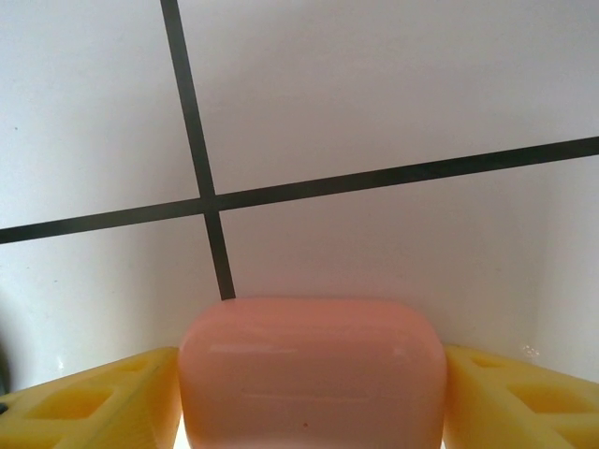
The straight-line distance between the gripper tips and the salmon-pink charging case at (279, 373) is 2 centimeters.
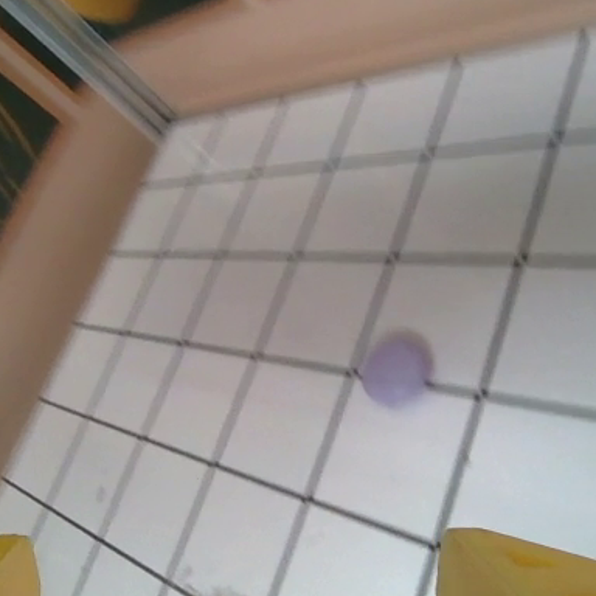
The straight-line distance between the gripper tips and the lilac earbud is 35 centimeters.
